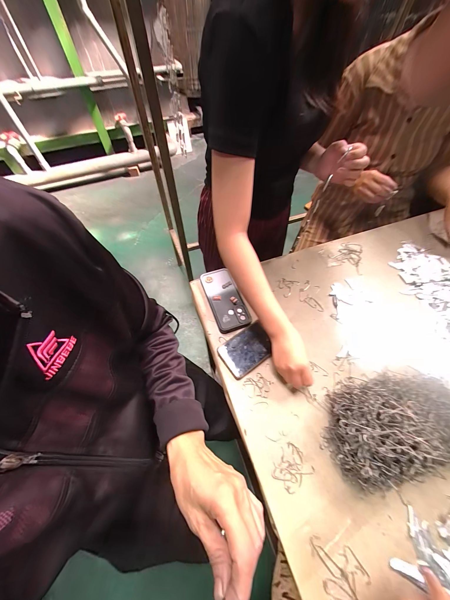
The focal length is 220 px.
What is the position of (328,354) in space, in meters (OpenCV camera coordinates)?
(0.222, 0.118, 0.465)

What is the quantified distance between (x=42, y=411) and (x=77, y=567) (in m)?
1.247

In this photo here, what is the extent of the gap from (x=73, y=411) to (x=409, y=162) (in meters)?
1.002

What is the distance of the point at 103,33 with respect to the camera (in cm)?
130.4

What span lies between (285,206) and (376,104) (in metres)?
0.440

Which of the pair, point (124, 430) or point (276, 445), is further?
point (276, 445)

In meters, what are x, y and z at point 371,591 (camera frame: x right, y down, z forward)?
(0.197, 0.393, 0.290)

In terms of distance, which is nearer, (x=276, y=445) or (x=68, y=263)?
(x=68, y=263)

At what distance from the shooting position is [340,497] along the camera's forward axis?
0.343 m

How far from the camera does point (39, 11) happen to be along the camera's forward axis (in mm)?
1276

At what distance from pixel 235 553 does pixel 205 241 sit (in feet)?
2.065

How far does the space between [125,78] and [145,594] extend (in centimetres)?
278.3

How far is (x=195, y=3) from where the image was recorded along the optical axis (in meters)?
1.216

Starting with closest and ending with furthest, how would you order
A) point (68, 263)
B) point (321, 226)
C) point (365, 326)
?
1. point (68, 263)
2. point (365, 326)
3. point (321, 226)

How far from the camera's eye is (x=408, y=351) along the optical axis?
473mm

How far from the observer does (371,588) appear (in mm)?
292

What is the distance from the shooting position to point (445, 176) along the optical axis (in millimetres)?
666

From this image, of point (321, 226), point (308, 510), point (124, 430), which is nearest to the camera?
point (124, 430)

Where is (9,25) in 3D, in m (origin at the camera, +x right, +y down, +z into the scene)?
(-1.297, -1.655, 1.297)

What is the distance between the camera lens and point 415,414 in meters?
0.323

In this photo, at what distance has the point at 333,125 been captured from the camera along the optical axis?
0.697m

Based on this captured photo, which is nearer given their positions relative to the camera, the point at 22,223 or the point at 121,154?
the point at 22,223

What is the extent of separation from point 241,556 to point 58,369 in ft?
0.696
